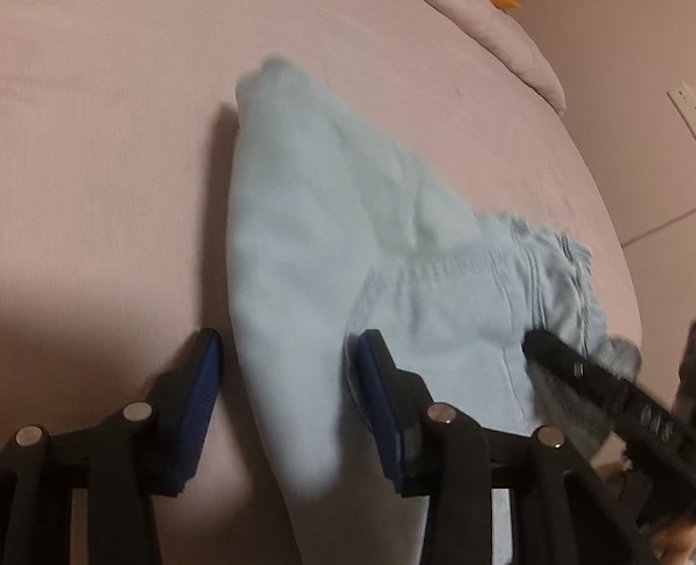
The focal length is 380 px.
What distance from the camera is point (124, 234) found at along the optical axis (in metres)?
0.104

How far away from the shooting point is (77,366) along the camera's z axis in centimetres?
8.3

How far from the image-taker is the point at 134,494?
5.1cm

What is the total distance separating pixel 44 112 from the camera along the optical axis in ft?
0.313

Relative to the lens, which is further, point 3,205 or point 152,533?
point 3,205

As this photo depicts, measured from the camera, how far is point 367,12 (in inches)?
12.47

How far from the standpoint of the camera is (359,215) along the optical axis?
0.499ft

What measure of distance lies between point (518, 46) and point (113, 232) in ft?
2.801

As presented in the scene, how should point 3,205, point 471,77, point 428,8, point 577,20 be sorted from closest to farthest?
1. point 3,205
2. point 471,77
3. point 428,8
4. point 577,20

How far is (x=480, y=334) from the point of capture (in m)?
0.186

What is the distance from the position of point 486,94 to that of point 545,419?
40.7 centimetres

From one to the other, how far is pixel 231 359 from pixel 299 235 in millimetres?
47

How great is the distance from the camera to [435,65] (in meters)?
0.358

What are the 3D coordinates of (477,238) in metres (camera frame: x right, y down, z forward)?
(0.072, -0.023, 0.201)

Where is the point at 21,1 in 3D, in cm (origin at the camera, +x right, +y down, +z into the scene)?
(-15.7, -13.7, 9.4)

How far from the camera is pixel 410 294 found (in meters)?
0.159

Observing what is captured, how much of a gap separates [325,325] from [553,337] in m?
0.143

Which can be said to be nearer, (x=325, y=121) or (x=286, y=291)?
(x=286, y=291)

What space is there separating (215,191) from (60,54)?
3.86 inches

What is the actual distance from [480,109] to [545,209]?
0.134 meters

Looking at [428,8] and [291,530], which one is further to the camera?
[428,8]

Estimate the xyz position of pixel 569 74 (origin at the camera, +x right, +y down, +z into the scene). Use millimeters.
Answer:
(841, -712, 1056)

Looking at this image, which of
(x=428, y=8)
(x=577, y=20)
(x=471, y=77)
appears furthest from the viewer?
(x=577, y=20)
